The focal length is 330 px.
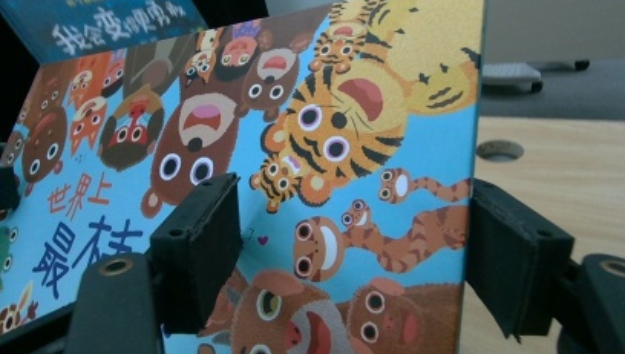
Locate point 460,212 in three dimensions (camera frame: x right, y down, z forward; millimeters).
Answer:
(34, 8, 77)

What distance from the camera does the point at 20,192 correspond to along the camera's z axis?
0.666 ft

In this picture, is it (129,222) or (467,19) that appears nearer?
(467,19)

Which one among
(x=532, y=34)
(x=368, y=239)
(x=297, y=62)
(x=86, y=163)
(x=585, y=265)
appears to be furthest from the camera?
(x=532, y=34)

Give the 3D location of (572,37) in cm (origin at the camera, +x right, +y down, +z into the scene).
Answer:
(89.7, -48.1, 113.1)

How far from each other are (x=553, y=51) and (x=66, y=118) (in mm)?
1481

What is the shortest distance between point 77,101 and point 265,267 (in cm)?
17.5

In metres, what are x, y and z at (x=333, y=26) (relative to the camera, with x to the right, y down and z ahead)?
(0.007, -0.047, 0.105)

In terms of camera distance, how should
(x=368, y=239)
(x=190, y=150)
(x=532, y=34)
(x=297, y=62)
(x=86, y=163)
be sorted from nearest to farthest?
1. (x=368, y=239)
2. (x=297, y=62)
3. (x=190, y=150)
4. (x=86, y=163)
5. (x=532, y=34)

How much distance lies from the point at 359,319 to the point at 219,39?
0.125 meters

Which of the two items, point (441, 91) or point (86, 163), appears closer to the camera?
point (441, 91)

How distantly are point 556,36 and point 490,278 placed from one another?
145.0 cm

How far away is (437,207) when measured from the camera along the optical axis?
7.9cm

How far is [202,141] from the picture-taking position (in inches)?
4.99

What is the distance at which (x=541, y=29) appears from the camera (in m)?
1.168

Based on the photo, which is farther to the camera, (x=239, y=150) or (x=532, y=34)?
(x=532, y=34)

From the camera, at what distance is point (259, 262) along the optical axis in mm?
96

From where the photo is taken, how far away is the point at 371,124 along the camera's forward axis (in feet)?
0.295

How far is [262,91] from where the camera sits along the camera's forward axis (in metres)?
0.115

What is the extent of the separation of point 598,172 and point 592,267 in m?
0.332

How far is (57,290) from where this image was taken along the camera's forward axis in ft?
0.529

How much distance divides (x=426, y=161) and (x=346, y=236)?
2.8cm

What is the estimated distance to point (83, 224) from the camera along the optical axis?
16.2 cm
